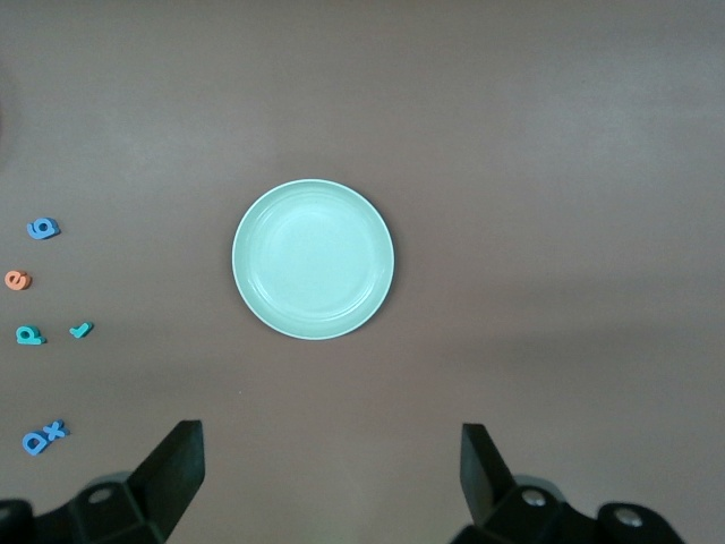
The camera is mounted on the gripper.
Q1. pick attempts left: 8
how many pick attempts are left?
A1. 8 attempts

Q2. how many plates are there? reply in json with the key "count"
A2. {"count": 1}

Q3. the green plate seen at (312, 260) further than 290 mm from cam
A3. Yes.

Q4. How far away from the viewer does pixel (9, 141) sit, in millimeters? Reply in plain English.
A4. Looking through the camera, pixel (9, 141) is about 540 mm away.

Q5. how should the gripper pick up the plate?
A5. gently, by the rim

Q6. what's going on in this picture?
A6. a robot gripper is over a plain grey-brown surface with a round, pale green plate and some small colourful letters off to the left.

